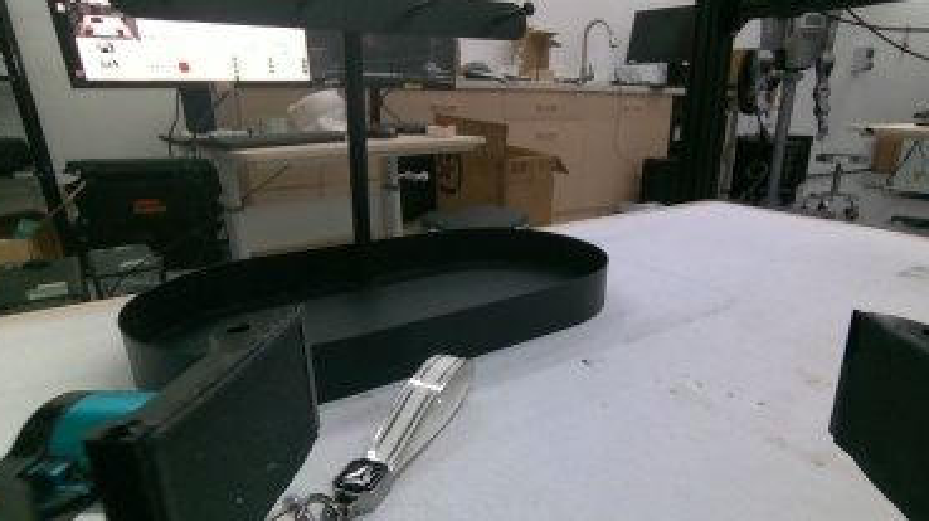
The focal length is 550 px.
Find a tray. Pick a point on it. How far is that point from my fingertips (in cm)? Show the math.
Where the fingertips would meet: at (565, 335), depth ≈ 11.4 cm
Tray: at (363, 310), depth ≈ 35.8 cm
Ahead = object depth − fingertip depth = 35.8 − 11.4 = 24.4 cm
Right of the fingertips ≈ -11.1 cm
Down from the fingertips ≈ 0.0 cm
Distance = √(ahead² + right² + down²) = √(24.4² + (-11.1)² + 0.0²) = 26.8 cm
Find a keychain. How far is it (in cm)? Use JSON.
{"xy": [401, 439], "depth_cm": 22.0}
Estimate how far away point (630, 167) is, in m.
3.47
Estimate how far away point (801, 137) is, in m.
3.87
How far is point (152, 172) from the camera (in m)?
2.27
